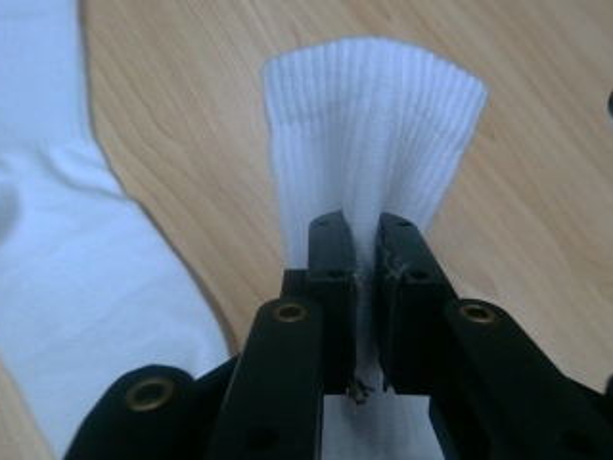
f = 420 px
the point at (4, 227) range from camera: 18.6cm
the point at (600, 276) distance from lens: 22.5cm
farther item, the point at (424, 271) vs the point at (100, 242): the point at (100, 242)
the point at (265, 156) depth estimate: 22.0cm
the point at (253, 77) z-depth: 23.3cm
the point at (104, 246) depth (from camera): 19.2cm
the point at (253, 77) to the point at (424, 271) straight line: 18.7cm
